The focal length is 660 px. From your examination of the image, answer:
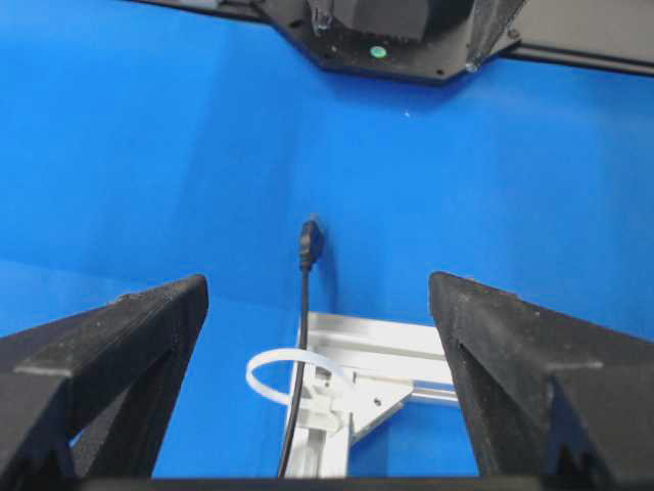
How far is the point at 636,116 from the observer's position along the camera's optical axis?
1.470 feet

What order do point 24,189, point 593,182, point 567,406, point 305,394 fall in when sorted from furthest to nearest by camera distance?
1. point 593,182
2. point 24,189
3. point 305,394
4. point 567,406

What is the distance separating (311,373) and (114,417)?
18.3cm

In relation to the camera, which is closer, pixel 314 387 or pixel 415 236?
pixel 314 387

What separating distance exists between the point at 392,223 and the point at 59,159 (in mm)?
199

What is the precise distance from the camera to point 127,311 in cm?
11.9

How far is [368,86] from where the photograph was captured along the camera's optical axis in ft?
1.457

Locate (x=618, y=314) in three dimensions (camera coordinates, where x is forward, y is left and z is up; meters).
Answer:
(0.360, -0.161, -0.032)

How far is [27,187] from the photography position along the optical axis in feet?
1.238

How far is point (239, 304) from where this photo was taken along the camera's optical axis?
0.347 meters

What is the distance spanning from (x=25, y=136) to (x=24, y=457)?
0.363 m

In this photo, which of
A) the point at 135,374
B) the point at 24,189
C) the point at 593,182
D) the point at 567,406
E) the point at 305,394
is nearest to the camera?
the point at 567,406

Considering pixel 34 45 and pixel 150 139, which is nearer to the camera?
pixel 150 139

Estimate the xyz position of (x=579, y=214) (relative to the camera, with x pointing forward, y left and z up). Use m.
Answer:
(0.397, -0.153, 0.024)

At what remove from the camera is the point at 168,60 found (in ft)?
1.453

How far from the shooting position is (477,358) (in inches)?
4.83

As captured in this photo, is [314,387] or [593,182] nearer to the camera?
[314,387]

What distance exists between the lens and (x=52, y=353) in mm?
98

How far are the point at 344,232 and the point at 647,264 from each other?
0.571 ft

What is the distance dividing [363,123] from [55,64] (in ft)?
0.669

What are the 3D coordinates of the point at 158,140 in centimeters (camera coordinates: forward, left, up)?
(40.4, 10.0, 6.9)

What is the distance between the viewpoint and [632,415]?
80 mm

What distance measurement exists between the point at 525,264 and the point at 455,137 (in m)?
0.099
